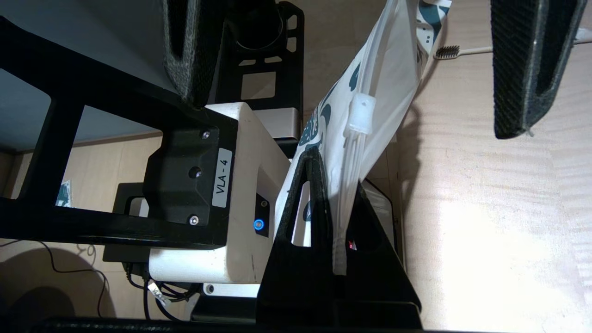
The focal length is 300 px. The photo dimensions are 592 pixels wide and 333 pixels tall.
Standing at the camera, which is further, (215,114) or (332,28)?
(332,28)

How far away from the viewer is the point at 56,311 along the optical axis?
4.082 feet

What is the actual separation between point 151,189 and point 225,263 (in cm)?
7.0

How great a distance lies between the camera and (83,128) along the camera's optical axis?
1.41 meters

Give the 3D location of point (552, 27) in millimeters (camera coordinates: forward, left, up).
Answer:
(73, -63, 35)

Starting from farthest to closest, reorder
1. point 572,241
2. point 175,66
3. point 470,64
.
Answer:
point 470,64
point 572,241
point 175,66

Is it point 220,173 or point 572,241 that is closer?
point 220,173

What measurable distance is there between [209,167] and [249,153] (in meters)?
0.05

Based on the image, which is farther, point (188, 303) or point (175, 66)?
point (188, 303)

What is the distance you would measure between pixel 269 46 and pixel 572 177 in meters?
0.45

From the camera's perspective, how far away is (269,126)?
476 mm

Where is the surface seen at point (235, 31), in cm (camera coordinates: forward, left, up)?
(50.9, 10.7, 23.1)

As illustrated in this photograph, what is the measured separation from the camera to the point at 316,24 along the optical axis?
1.39 metres

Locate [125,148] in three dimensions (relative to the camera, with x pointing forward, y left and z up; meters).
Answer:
(1.444, 0.845, 0.090)

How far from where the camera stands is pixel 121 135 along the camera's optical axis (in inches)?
57.84

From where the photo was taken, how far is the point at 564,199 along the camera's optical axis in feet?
0.88

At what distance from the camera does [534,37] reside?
73 mm

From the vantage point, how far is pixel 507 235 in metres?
0.27

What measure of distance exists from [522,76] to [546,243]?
263 millimetres

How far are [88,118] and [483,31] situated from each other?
151.7 cm

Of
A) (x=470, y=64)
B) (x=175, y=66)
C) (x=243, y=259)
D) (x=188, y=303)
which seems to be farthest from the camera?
(x=188, y=303)

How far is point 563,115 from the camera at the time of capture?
0.29 meters

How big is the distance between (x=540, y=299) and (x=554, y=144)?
145 mm
